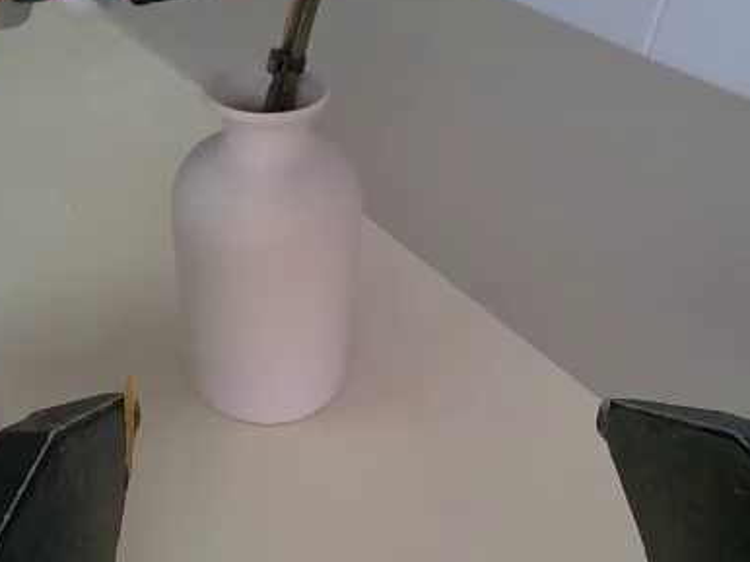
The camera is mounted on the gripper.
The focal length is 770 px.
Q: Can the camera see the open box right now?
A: Nope
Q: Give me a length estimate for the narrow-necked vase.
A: 0.141 m
